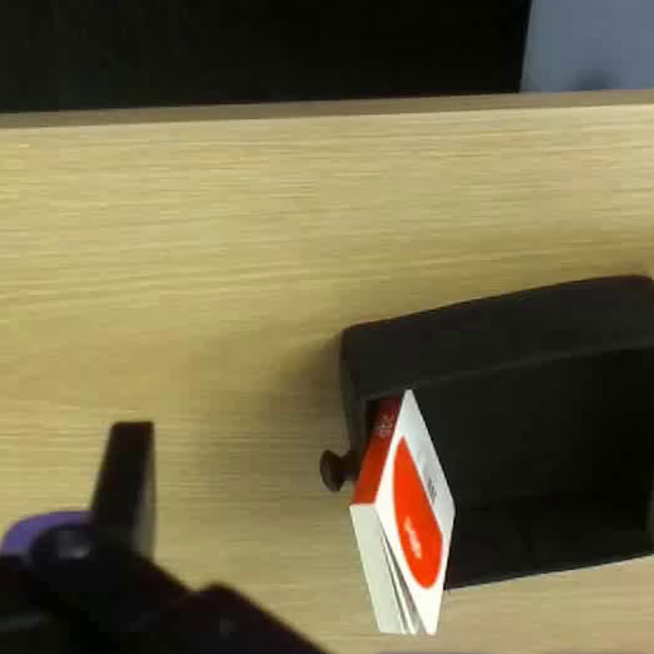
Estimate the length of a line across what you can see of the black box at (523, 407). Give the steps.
Actual size ≈ 15.7 cm
Edges: (505, 295), (549, 570)
Size in pixels = √((549 - 505)² + (570 - 295)²) = 278 px
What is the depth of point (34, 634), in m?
0.11
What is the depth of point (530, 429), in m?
0.53
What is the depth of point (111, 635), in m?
0.10
